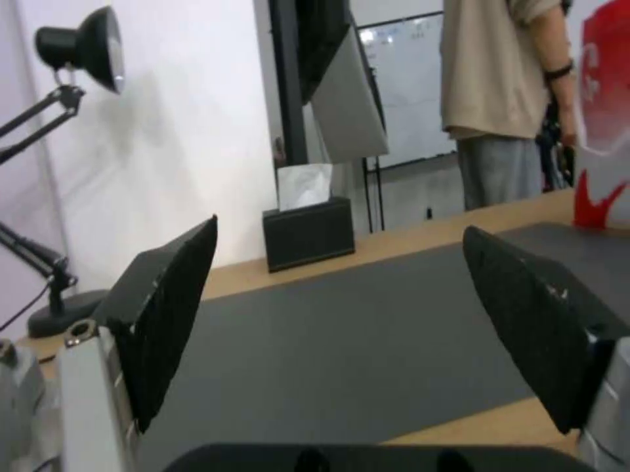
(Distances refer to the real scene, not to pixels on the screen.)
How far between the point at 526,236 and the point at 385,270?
0.920 feet

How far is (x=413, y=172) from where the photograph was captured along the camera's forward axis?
3088 millimetres

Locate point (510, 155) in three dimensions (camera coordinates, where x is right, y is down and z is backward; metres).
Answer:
(0.740, -0.225, -1.185)

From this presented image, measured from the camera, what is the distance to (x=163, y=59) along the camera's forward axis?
2.582 feet

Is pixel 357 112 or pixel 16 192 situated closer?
pixel 16 192

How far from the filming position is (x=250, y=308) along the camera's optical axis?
550 mm

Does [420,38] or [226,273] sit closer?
[226,273]

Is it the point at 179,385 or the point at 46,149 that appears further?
the point at 46,149

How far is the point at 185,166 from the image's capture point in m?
0.820

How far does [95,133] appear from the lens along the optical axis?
788mm

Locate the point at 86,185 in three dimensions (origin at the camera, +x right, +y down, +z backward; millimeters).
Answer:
(-575, -94, -798)

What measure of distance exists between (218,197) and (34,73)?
1.586ft

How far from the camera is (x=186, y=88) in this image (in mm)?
800

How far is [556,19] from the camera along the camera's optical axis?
1.035 m

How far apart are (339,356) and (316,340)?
5.1cm

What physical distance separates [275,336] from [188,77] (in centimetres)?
59.8

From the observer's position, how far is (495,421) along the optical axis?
0.251 metres

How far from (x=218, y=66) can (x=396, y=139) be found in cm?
234.7

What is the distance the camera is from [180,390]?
1.196 ft

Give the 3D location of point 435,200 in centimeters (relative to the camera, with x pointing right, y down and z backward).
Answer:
(119.7, -26.1, -312.7)

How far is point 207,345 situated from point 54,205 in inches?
24.44

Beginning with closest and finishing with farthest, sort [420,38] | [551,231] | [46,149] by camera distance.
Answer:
[551,231], [46,149], [420,38]

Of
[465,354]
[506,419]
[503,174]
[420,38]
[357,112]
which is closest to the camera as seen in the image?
[506,419]
